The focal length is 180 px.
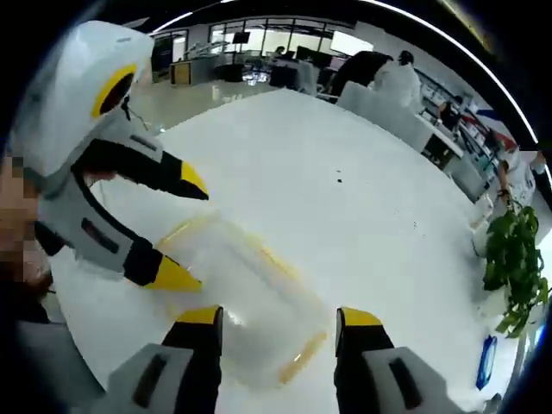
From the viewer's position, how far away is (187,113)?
2.110 metres

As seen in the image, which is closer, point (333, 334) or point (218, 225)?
point (333, 334)

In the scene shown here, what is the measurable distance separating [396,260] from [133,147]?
0.393 metres

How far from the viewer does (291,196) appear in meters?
0.325

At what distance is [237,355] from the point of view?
16.8cm

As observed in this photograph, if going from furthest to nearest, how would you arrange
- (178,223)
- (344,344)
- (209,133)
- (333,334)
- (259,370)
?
(209,133), (178,223), (333,334), (259,370), (344,344)

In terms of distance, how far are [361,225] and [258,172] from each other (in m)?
0.224

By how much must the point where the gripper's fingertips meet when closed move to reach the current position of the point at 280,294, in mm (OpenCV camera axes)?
(-6, 41, 95)

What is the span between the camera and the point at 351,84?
65.0 centimetres

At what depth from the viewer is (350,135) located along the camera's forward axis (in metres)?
0.535

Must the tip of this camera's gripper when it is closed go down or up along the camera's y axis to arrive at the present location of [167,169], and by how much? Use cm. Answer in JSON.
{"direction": "up", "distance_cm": 9.8}

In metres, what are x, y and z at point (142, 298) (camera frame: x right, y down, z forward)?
(-0.185, 0.109, 0.182)

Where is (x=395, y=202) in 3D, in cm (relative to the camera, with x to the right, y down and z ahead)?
(28.5, -4.3, 36.8)

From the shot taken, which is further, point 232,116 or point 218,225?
point 232,116

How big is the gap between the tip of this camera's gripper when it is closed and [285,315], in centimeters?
10.2

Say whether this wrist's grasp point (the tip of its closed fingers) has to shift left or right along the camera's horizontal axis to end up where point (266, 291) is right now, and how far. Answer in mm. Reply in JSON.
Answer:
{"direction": "left", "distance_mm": 25}

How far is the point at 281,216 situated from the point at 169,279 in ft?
0.691

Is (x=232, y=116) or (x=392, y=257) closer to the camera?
(x=392, y=257)

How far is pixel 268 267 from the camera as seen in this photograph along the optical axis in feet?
0.793

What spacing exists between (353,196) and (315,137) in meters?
0.230

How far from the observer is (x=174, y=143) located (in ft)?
1.261

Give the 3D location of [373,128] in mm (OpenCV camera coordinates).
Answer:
(429, -412, 653)

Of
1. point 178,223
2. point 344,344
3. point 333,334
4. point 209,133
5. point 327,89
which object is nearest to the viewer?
point 344,344

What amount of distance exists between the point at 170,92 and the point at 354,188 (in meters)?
4.530

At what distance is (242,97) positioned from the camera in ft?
8.601

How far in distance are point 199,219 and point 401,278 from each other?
14.11 inches

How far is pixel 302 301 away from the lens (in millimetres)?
220
